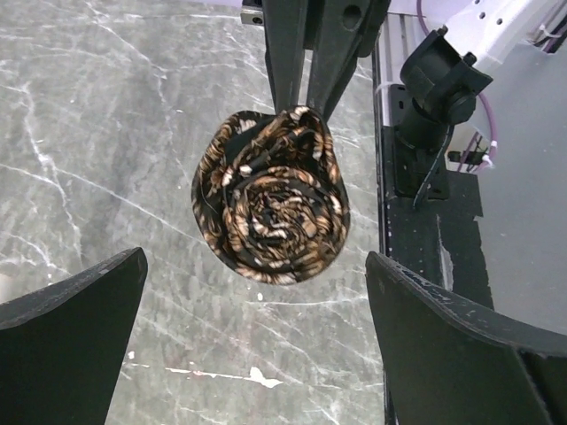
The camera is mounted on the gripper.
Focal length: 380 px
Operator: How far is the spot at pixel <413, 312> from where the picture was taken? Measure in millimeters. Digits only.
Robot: 102
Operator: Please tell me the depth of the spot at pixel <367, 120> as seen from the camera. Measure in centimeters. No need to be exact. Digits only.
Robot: 56
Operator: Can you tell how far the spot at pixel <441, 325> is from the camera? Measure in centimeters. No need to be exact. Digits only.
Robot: 9
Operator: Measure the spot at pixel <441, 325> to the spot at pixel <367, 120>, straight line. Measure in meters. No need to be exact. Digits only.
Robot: 0.51
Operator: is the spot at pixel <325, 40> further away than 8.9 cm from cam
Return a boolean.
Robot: True
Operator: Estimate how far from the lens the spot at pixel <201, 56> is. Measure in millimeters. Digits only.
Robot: 600
